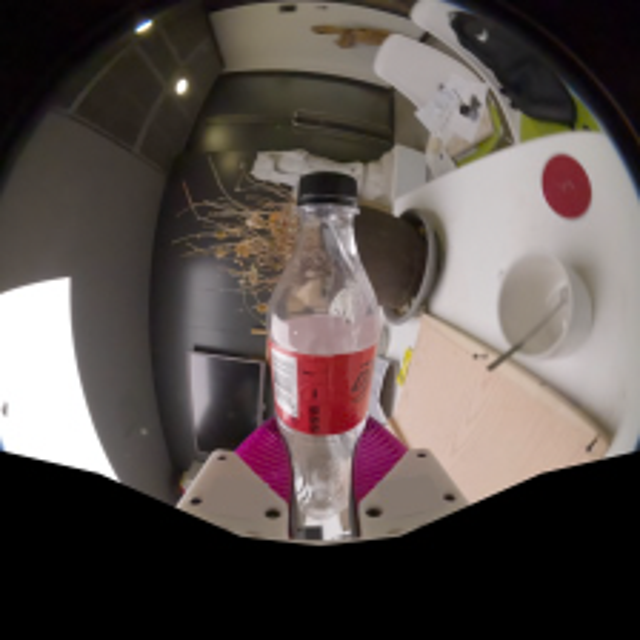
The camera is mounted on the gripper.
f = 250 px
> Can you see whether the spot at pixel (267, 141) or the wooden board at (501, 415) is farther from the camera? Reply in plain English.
The spot at pixel (267, 141) lies farther out.
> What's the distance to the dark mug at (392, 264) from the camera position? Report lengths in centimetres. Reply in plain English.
Looks like 45 centimetres.
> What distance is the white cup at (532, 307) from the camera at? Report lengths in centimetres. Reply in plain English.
Maybe 18 centimetres.
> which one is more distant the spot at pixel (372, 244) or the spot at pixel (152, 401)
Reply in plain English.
The spot at pixel (152, 401) is the more distant one.
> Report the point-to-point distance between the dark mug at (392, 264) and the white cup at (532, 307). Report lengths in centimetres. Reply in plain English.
roughly 29 centimetres
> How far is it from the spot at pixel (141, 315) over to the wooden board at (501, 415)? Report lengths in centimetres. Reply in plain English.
~309 centimetres
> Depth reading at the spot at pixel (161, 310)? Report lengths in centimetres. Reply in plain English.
Around 248 centimetres.
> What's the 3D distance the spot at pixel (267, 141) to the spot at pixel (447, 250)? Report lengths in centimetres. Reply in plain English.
293 centimetres or so.
